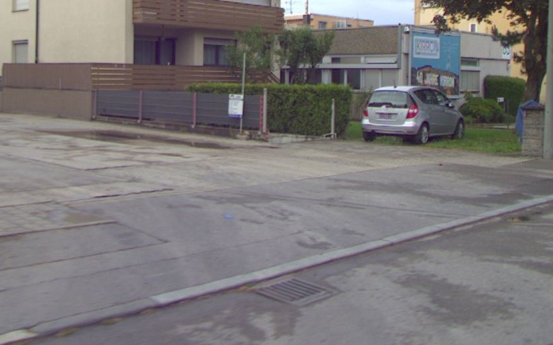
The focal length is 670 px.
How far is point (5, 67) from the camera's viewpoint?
26.2 m

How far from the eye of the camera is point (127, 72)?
23295mm

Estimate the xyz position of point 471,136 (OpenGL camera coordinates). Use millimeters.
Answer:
(5448, 1057, -20377)

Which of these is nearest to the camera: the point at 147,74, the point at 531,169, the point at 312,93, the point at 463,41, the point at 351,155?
the point at 531,169

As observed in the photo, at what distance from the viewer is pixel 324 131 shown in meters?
20.4

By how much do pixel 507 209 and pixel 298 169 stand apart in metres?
3.62

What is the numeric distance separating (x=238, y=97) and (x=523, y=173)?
24.8ft

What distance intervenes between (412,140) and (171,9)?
10404mm

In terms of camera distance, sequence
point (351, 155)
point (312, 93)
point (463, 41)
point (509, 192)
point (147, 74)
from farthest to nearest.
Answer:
point (463, 41) → point (147, 74) → point (312, 93) → point (351, 155) → point (509, 192)

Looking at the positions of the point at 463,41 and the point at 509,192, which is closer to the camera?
the point at 509,192

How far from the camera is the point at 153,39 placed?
2682 centimetres

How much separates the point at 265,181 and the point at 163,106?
1058 cm

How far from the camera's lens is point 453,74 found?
36.1 meters

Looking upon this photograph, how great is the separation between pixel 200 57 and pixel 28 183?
18387 millimetres

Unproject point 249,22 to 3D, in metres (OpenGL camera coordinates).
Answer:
(-1.15, 6.12, -28.14)

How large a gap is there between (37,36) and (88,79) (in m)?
7.02

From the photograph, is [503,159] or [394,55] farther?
[394,55]

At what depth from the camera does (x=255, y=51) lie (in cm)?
2513

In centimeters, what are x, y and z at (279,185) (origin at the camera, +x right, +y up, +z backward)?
(1, -18, -1013)

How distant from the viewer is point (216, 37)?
2778cm

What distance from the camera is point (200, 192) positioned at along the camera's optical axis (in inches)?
356

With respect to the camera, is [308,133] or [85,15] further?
[85,15]

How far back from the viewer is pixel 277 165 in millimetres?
12300
